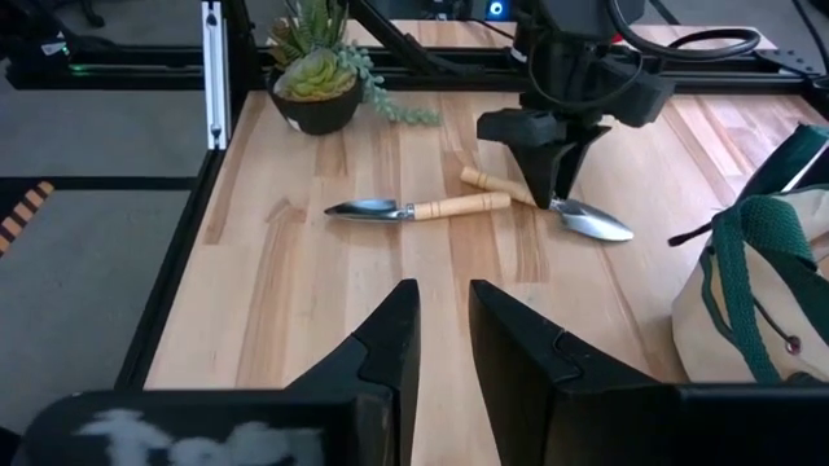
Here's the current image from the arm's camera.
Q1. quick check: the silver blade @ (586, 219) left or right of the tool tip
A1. Right.

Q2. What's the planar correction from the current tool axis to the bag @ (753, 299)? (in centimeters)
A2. Right: 18 cm and down: 6 cm.

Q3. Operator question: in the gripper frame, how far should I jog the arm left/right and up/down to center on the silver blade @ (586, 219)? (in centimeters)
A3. Right: 15 cm and down: 8 cm.

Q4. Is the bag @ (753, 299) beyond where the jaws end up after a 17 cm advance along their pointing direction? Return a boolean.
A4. False

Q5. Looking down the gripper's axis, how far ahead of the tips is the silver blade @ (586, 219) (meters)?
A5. 0.28 m.

